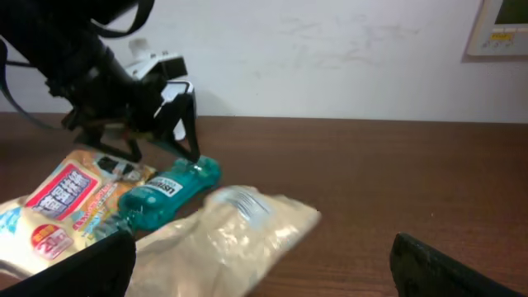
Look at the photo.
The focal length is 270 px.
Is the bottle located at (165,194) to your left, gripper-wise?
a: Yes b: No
a
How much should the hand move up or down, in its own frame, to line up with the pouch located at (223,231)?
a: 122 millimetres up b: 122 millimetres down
b
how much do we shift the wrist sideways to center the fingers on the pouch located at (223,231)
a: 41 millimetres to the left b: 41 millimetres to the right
a
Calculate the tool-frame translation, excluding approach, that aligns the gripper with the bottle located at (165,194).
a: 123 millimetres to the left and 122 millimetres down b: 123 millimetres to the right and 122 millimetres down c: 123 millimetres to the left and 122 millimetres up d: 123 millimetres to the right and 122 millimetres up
a
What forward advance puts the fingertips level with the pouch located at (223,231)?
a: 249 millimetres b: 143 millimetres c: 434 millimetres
b
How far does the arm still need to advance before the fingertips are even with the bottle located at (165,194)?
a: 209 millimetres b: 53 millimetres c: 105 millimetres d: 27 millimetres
a
